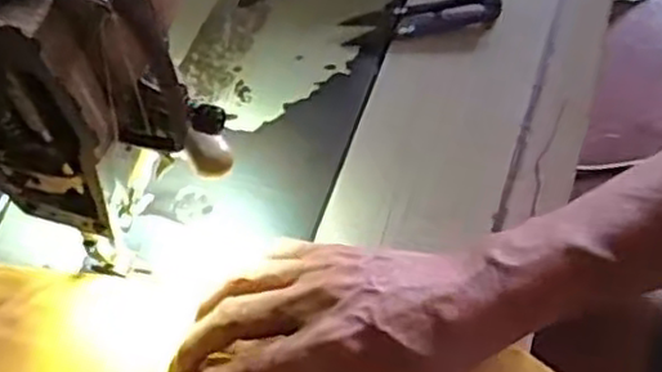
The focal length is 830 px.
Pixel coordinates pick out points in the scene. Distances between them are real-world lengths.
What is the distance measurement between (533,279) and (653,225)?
0.209 feet

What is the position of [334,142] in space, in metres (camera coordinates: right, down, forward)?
(0.002, -0.026, 0.493)

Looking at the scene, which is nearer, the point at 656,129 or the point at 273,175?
the point at 273,175

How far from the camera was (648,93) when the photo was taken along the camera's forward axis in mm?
1431

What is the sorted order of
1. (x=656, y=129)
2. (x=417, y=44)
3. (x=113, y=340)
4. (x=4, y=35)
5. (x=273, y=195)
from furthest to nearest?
(x=656, y=129), (x=417, y=44), (x=273, y=195), (x=113, y=340), (x=4, y=35)

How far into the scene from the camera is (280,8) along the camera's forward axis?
0.544 m

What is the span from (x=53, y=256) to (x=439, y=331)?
0.220 m

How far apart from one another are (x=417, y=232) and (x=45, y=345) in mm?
204

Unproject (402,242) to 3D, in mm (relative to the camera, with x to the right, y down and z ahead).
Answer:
(39, 31, 451)

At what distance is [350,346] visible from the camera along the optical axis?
14.44 inches

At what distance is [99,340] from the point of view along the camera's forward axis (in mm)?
431

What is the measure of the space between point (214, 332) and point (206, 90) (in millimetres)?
179

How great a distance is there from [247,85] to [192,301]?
148 millimetres

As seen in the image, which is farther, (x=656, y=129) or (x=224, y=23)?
(x=656, y=129)

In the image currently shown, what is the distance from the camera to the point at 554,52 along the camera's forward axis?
1.723ft

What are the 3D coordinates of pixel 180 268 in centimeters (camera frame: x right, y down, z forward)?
(-8.1, 4.4, 44.9)

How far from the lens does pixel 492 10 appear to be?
0.520m

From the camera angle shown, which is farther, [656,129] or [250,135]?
[656,129]

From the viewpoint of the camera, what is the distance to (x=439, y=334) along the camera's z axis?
37.5cm

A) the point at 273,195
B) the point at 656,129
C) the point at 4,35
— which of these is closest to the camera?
the point at 4,35

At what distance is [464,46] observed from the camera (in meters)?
0.521

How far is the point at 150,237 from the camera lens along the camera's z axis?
0.458 metres

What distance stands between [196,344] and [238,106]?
6.54 inches
